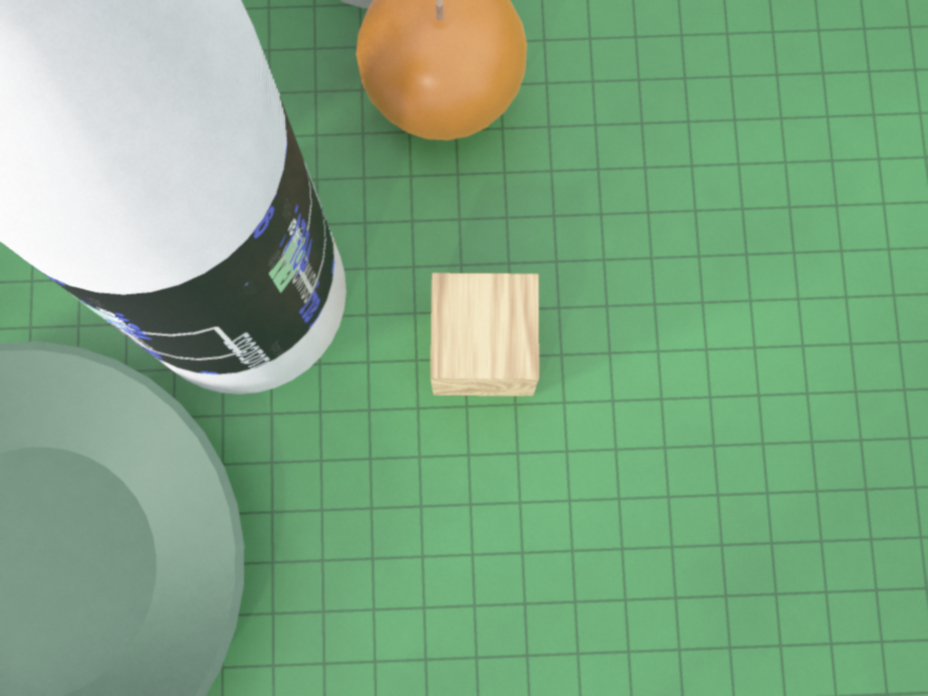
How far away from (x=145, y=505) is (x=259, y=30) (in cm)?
18.5

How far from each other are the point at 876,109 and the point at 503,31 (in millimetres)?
151

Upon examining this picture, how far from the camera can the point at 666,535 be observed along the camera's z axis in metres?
0.43

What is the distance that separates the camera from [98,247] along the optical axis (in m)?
0.25

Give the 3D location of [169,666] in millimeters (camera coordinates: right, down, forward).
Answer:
(-98, 106, 404)

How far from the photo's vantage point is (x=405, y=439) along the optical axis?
0.43 m

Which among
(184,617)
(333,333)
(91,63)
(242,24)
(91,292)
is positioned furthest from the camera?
(333,333)

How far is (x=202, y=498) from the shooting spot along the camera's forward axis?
1.349 feet

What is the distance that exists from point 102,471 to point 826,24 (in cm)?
31.8

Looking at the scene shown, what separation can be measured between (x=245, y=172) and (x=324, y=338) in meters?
0.17

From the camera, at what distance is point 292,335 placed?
388 mm

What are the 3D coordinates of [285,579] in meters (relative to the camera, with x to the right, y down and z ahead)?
(-0.062, 0.081, 0.423)

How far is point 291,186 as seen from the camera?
1.011ft

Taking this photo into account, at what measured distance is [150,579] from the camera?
16.52 inches

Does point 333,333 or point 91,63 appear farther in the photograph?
point 333,333

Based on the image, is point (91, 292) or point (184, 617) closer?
point (91, 292)

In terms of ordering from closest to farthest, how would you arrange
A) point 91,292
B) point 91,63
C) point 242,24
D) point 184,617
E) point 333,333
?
point 91,63 < point 242,24 < point 91,292 < point 184,617 < point 333,333

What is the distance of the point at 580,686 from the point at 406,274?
0.16m

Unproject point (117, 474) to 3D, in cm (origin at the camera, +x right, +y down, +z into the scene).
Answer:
(-12.2, 4.5, 42.6)

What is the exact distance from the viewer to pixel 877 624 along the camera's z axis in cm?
42.0

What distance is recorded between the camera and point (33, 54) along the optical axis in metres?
0.21

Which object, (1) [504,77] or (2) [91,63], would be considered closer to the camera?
(2) [91,63]

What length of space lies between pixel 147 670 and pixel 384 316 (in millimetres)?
147
